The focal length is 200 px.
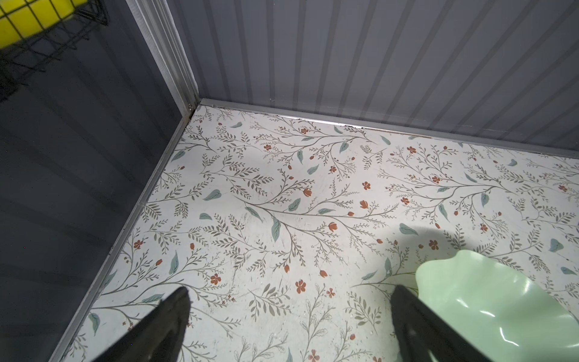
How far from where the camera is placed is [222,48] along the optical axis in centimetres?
41.9

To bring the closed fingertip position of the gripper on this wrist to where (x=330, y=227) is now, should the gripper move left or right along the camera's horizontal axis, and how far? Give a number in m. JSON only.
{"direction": "right", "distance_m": 0.072}

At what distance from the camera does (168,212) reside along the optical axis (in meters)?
0.350

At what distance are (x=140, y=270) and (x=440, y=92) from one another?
2.069 ft

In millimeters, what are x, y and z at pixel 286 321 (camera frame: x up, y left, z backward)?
(-182, 5, -282)

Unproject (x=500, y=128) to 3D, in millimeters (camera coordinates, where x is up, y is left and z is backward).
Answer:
(116, -491, -473)

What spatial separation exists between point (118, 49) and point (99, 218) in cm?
26.0

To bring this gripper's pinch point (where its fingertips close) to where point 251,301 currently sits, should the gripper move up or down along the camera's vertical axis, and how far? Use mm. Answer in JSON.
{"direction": "down", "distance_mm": 111}

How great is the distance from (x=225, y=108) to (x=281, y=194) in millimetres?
266

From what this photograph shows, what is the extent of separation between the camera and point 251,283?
0.995 ft

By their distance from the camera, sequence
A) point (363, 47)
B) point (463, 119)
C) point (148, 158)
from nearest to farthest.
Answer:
point (363, 47), point (148, 158), point (463, 119)

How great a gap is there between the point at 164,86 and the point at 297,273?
1.486 ft

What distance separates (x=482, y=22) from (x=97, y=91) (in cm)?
60.8

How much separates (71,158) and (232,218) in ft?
0.766

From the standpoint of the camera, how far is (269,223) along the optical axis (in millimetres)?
350

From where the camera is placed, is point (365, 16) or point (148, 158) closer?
point (365, 16)

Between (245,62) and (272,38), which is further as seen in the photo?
(245,62)

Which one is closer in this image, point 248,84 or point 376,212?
point 376,212

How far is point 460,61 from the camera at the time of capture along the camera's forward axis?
0.374m

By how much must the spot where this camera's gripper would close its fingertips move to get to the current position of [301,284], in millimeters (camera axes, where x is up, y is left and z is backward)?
(-94, -19, -211)

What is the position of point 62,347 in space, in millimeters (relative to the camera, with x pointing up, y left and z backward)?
(-218, 319, -285)

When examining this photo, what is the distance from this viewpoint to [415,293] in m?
0.305

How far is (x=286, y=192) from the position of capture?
0.380 metres

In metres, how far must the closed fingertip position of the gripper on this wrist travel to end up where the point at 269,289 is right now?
0.230

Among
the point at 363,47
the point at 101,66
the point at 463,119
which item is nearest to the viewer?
the point at 101,66

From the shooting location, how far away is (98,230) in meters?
0.333

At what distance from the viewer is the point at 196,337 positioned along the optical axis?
0.882 ft
